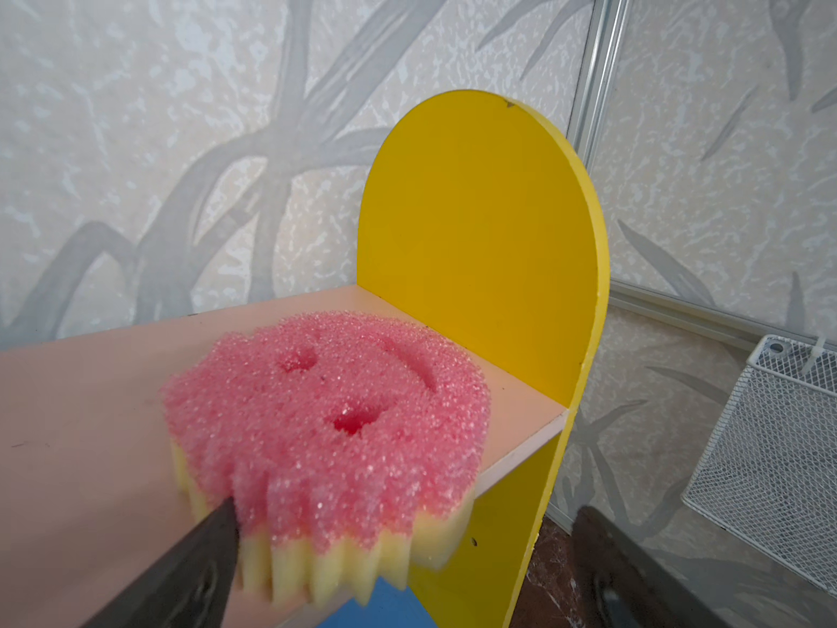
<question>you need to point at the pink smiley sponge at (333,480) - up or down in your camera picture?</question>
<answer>Up.</answer>
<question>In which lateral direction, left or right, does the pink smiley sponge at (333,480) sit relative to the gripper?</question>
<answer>Left.</answer>
